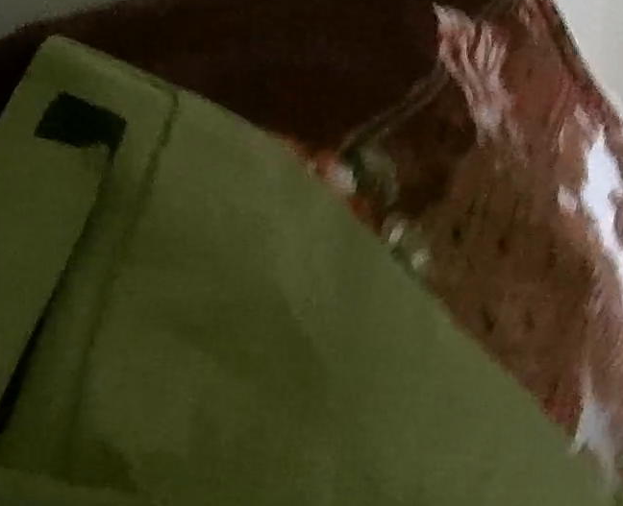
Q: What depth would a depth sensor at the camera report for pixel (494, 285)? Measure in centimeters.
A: About 30.9 cm
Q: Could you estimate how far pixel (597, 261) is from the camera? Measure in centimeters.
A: About 47.9 cm
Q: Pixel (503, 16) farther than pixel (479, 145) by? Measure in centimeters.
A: About 16.6 cm
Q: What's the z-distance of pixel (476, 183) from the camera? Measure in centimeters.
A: About 32.3 cm
